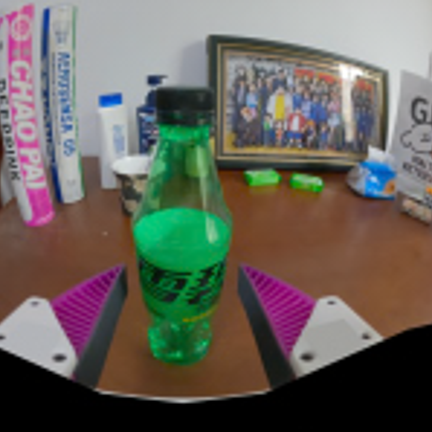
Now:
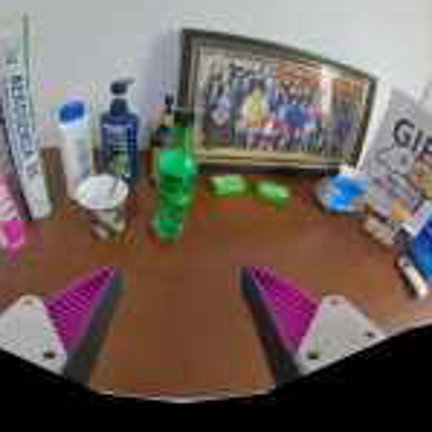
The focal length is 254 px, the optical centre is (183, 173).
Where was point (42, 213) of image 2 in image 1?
[72, 197]
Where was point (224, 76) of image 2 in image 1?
[249, 77]
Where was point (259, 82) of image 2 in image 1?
[281, 81]
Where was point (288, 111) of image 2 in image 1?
[311, 108]
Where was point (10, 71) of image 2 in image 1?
[59, 48]
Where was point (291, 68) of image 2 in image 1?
[307, 67]
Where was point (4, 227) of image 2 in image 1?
[31, 196]
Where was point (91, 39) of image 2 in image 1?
[126, 50]
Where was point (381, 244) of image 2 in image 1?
[421, 221]
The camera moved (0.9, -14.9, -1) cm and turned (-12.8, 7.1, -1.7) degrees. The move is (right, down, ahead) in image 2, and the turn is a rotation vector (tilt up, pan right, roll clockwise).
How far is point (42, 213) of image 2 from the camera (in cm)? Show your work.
Match in image 1: (72, 197)
Lens distortion: too large to triangulate
Depth by eye: about 47.1 cm
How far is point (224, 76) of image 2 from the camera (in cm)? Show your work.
Match in image 1: (249, 77)
Lens distortion: too large to triangulate
Depth by eye: about 57.8 cm
